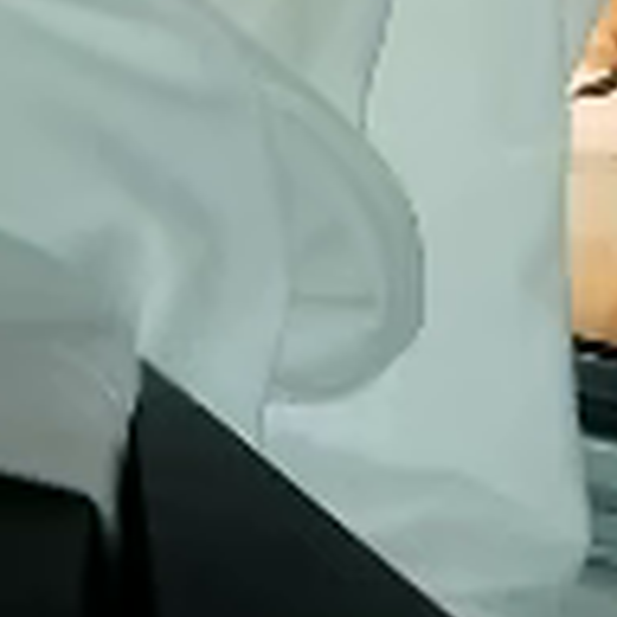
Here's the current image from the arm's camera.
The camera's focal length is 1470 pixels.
Need depth of the spot at pixel x=562, y=543 from the camera.
42.4 centimetres.
the depth at the spot at pixel x=568, y=498?
41.9 centimetres.
What's the depth of the spot at pixel x=453, y=523 in this frame?
41.3 centimetres.
Need depth of the spot at pixel x=472, y=517 from the camera.
41.4 centimetres.
